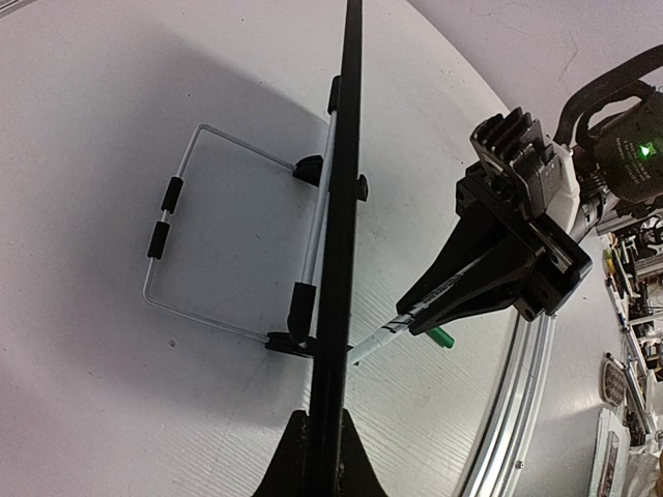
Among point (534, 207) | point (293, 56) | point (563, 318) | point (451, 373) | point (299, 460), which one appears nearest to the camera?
point (299, 460)

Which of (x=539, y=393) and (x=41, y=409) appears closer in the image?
(x=41, y=409)

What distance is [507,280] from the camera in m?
0.177

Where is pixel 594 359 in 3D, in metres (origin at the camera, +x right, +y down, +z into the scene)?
(0.558, 0.242, 0.548)

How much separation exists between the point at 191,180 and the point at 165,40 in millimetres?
169

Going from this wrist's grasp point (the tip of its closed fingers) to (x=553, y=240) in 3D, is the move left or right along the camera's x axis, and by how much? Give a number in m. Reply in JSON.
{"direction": "right", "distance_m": 0.133}

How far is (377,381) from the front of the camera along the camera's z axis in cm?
29.5

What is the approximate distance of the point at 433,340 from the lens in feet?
1.124

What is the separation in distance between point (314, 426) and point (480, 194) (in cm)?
17.8

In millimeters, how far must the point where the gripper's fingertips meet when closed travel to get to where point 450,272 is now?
130

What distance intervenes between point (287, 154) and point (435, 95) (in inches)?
12.74

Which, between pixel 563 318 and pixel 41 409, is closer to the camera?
pixel 41 409

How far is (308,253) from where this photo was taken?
0.292m

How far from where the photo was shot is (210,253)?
0.259 meters

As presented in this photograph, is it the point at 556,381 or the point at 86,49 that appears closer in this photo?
the point at 86,49

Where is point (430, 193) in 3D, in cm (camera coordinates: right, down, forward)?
(13.2, -6.0, 41.6)

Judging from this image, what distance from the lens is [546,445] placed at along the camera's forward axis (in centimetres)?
39.0

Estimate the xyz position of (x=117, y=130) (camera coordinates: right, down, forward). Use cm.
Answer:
(-16.9, -9.2, 24.8)

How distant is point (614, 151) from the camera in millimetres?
161

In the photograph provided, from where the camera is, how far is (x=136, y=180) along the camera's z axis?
0.245 meters

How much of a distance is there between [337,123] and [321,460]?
0.078 metres

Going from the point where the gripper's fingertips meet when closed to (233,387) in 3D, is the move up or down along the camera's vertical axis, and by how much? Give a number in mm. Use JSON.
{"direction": "down", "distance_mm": 53}

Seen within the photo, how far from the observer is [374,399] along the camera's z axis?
28.7cm

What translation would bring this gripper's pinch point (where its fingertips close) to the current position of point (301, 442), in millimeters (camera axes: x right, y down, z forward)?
(-5, -6, -21)

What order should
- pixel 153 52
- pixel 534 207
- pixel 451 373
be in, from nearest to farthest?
pixel 534 207 < pixel 153 52 < pixel 451 373

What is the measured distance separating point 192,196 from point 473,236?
20.8cm

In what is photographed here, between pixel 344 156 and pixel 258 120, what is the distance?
0.878ft
